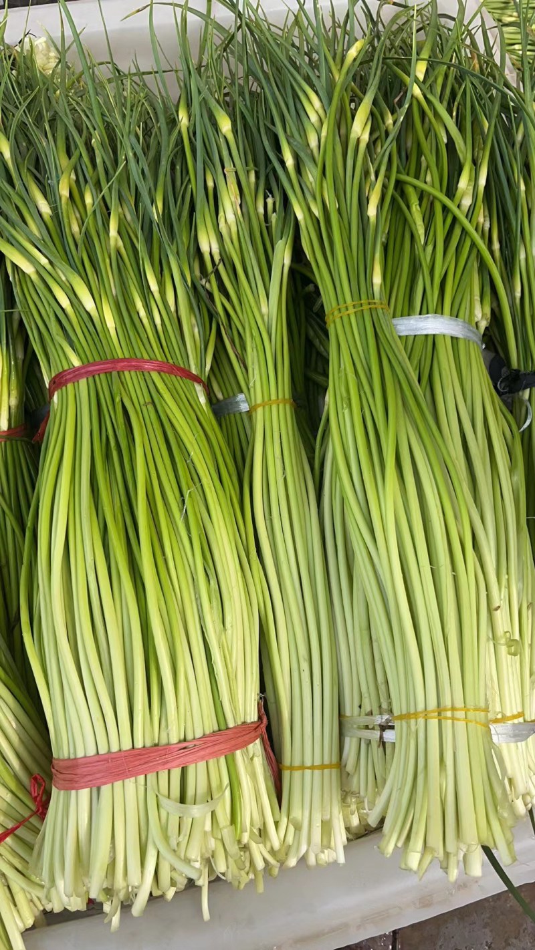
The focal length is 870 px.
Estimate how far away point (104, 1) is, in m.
0.77
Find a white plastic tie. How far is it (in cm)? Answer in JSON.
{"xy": [436, 327], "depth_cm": 55.5}
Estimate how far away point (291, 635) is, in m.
0.54
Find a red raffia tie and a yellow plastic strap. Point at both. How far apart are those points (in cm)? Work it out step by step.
Red raffia tie: at (160, 757), depth ≈ 47.5 cm
Yellow plastic strap: at (451, 717), depth ≈ 47.6 cm
Offset across the image ≈ 16.0 cm
Depth offset = 47.6 − 47.5 = 0.1 cm
Total distance = √(offset across the image² + depth offset²) = √(16.0² + 0.1²) = 16.0 cm
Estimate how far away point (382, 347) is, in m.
0.53
